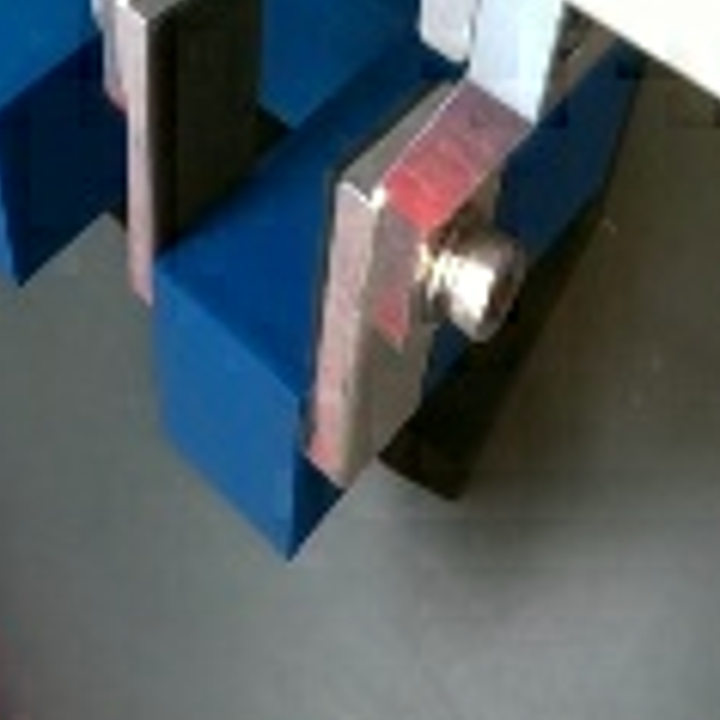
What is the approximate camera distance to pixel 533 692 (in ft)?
0.728

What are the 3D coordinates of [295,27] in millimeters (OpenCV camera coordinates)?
(-15, -55, 219)

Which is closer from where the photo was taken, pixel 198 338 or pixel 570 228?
pixel 198 338

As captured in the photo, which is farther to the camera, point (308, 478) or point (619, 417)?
point (619, 417)

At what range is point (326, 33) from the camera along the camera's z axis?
0.215m

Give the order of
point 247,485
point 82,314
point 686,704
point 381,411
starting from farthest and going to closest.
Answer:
point 82,314 → point 686,704 → point 247,485 → point 381,411

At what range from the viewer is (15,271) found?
0.682 feet

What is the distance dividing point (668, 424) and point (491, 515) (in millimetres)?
41

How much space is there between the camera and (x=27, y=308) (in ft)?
0.942

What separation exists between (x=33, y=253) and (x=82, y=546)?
82mm

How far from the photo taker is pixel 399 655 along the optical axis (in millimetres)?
233

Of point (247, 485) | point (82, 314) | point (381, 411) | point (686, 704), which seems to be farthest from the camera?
point (82, 314)

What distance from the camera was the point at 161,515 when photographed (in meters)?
0.260

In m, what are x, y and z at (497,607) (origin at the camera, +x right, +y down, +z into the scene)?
(0.032, 0.044, 0.228)

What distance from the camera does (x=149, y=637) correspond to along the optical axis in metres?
0.256

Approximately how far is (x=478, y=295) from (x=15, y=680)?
202 millimetres

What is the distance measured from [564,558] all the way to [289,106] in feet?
0.330

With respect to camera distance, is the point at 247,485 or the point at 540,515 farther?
the point at 540,515

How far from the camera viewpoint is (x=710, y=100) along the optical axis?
9.11 inches

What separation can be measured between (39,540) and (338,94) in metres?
0.145

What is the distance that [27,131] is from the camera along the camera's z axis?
190 mm

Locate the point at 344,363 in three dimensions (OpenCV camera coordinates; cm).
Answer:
(-0.2, 0.0, 13.6)

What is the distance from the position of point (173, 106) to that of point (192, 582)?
0.124 meters
